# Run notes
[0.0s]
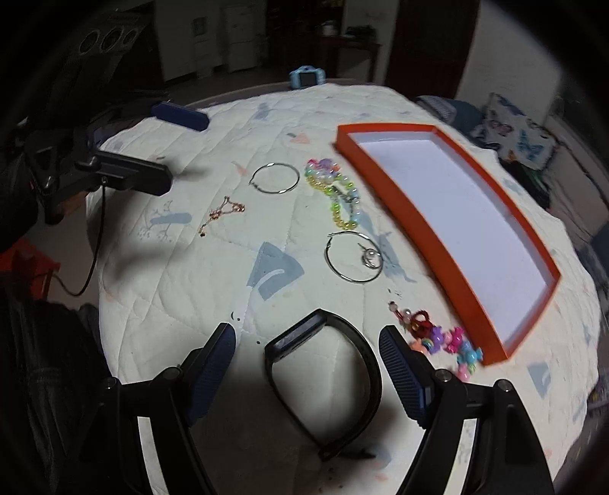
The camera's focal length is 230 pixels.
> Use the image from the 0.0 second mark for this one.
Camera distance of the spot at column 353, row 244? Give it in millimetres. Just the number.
192
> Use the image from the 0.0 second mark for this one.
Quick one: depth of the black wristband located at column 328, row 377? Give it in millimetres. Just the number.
135
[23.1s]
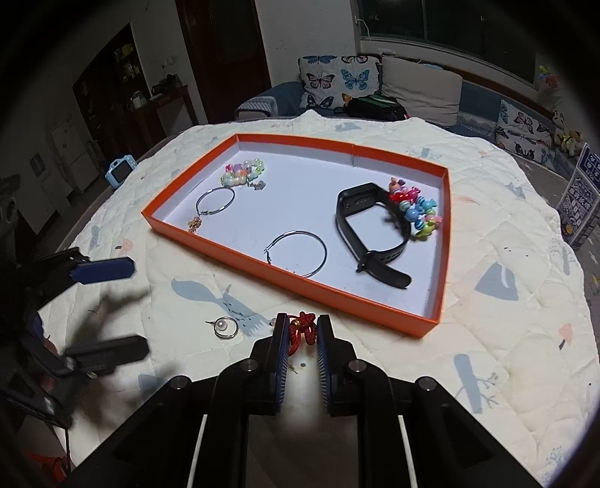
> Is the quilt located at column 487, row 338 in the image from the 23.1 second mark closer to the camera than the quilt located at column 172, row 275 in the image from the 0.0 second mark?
Yes.
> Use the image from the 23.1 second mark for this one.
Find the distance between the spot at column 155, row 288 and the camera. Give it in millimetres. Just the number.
183
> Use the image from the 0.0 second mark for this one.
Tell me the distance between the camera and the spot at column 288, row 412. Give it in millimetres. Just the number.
121
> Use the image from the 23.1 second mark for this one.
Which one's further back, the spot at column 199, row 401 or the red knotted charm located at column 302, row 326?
red knotted charm located at column 302, row 326
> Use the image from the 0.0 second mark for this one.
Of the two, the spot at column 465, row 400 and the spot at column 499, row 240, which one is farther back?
spot at column 499, row 240
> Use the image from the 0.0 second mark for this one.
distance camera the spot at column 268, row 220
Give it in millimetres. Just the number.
199
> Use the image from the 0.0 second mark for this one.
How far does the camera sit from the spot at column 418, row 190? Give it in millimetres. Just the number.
237
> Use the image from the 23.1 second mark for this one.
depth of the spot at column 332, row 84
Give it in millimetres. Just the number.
1302
